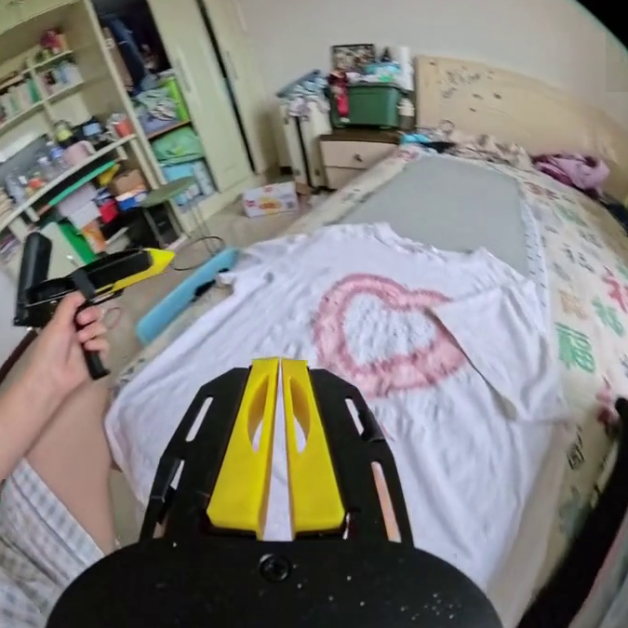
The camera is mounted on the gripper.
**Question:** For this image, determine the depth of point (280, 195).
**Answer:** Roughly 1.813 m.

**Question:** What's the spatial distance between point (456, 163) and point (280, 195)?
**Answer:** Roughly 1.180 m.

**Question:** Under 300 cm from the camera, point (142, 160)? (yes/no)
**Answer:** Yes.

